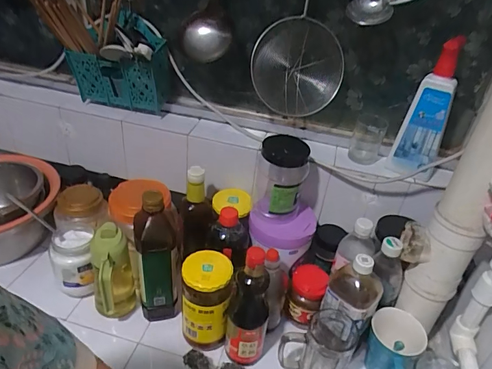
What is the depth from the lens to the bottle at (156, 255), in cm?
70.3
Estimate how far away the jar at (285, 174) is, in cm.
72.2
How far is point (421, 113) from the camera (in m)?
0.65
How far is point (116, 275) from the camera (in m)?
0.67
